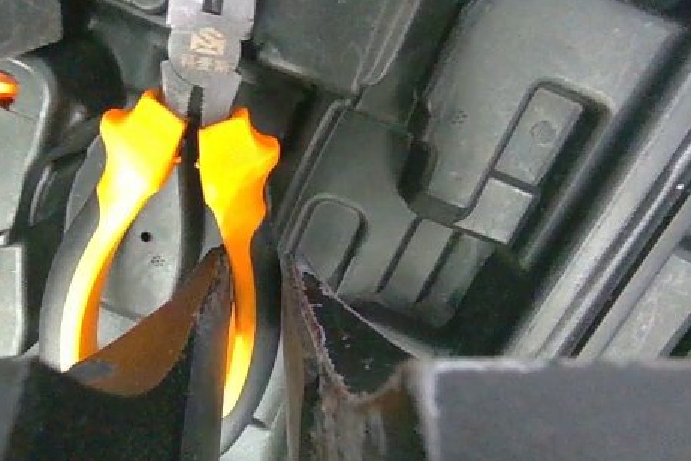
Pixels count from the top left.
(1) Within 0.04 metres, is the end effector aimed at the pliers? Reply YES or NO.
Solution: NO.
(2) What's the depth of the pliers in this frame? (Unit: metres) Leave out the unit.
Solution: 0.121
